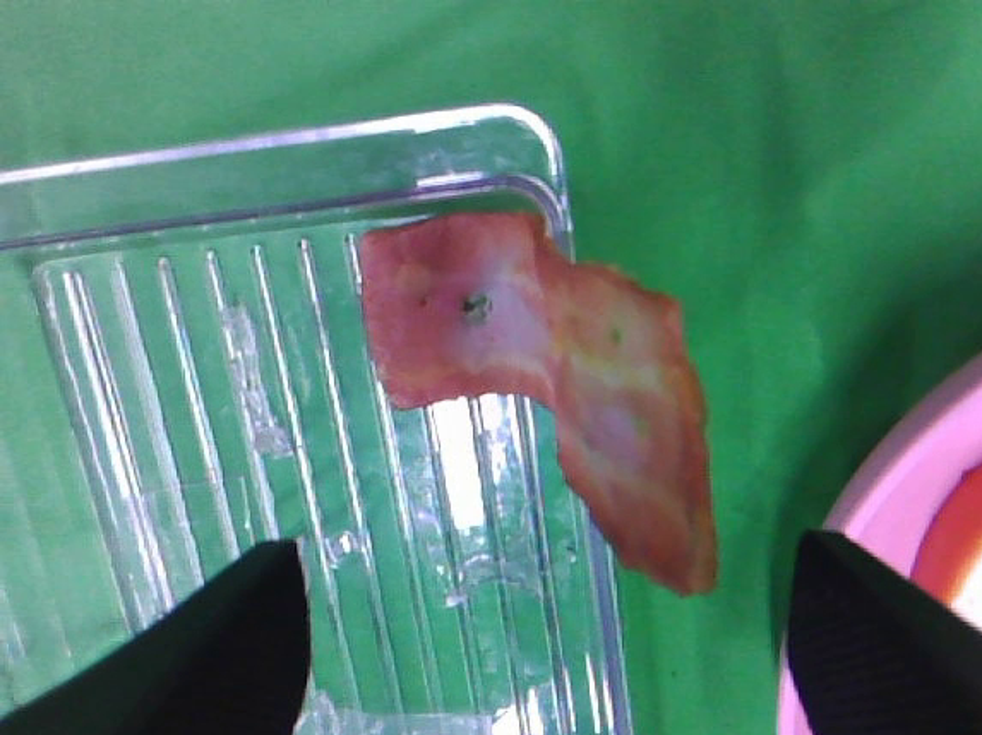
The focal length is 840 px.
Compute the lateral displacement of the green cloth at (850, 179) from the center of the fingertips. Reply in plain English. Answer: 7 cm right to line up with the green cloth at (850, 179).
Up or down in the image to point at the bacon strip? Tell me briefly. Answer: Go up to aim at the bacon strip.
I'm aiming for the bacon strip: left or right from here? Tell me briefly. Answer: Pretty sure it's left.
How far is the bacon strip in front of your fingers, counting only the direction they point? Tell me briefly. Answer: Approx. 9 cm.
